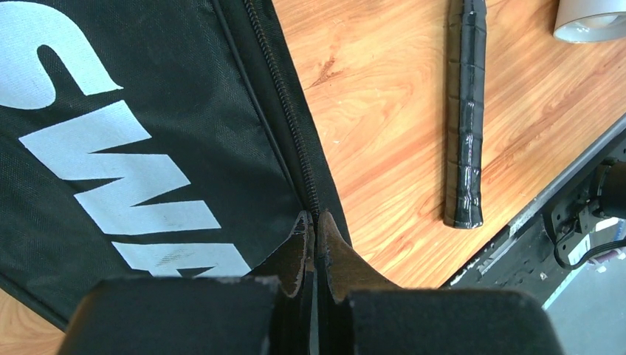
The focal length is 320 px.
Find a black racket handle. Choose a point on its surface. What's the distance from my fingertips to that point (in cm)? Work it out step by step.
Where the fingertips would meet: pixel (315, 218), depth ≈ 14.9 cm
Black racket handle: pixel (466, 111), depth ≈ 23.2 cm
Forward = object depth - fingertip depth = 23.2 - 14.9 = 8.3 cm
Right of the fingertips ≈ 10.9 cm
Down from the fingertips ≈ -6.8 cm
Distance = sqrt(forward^2 + right^2 + down^2) = sqrt(8.3^2 + 10.9^2 + (-6.8)^2) = 15.3 cm
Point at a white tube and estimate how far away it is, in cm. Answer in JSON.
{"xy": [590, 18], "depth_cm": 26.0}
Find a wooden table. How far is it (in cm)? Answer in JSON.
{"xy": [384, 147], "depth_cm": 22.7}
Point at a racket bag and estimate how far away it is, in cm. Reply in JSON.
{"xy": [133, 111], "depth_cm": 15.5}
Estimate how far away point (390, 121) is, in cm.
22.6
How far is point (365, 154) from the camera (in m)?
0.22
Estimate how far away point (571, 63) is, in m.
0.32
